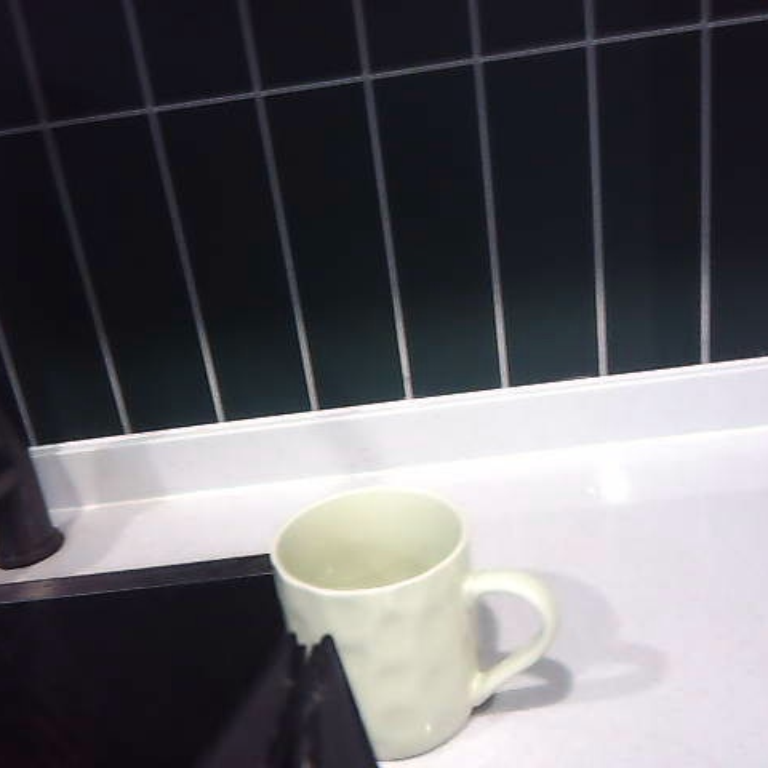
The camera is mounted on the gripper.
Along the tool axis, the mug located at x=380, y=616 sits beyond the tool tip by 13.7 centimeters.
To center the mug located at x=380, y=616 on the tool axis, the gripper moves 0.4 centimeters right and 15.0 centimeters down.
